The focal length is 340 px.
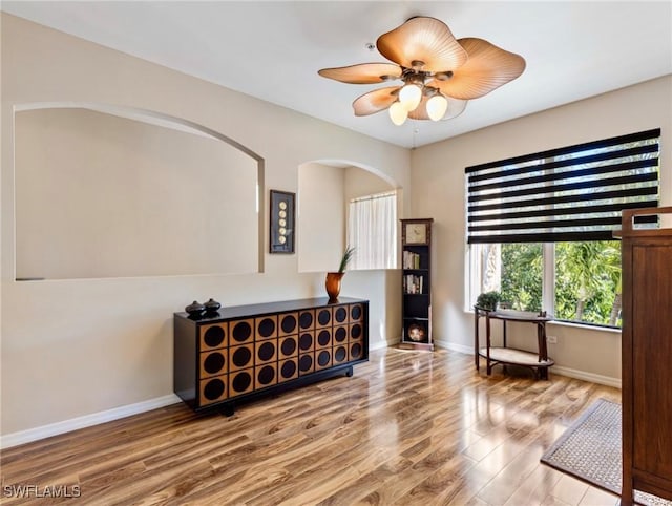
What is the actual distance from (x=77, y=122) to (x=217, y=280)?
2356 millimetres

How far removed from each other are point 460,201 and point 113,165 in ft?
13.6

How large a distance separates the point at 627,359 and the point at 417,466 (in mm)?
1240

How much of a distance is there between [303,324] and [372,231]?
2937 millimetres

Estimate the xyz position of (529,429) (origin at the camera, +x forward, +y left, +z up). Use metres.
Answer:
(2.44, -1.38, -1.26)

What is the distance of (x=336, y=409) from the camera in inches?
109

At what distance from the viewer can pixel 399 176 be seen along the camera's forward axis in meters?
4.85

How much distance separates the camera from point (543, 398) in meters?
2.99

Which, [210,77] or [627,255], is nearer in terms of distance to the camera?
[627,255]

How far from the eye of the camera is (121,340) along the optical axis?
2660 mm

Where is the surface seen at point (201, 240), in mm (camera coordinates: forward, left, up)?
(4473, 1760, 157)

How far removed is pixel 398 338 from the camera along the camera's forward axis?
479 centimetres

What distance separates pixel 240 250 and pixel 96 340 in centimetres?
240

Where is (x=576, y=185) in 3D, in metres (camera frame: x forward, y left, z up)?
(3.45, -2.42, 0.68)

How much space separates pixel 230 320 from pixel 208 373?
0.41 meters

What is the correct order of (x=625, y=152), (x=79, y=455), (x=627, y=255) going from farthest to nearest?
(x=625, y=152) → (x=79, y=455) → (x=627, y=255)

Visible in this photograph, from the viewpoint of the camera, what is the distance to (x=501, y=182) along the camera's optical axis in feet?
13.2

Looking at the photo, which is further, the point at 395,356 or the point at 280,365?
the point at 395,356

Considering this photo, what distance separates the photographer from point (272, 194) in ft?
11.4

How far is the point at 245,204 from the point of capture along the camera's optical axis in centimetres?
485

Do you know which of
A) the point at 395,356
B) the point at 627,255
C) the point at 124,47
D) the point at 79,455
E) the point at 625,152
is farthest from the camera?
the point at 395,356

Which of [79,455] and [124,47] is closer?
[79,455]

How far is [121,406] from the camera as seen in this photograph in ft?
8.73
